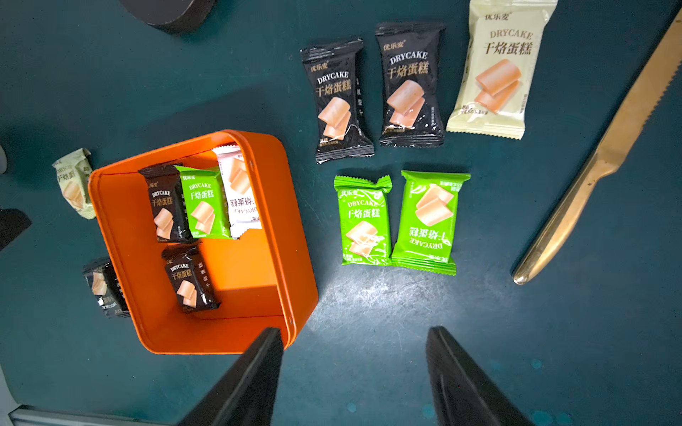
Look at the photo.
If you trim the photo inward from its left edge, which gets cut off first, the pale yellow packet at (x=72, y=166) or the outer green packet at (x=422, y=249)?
the pale yellow packet

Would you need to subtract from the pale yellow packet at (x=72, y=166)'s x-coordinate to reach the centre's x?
no

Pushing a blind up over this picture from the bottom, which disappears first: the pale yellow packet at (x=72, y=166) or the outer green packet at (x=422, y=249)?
the outer green packet

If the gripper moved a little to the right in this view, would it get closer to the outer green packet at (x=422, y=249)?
yes

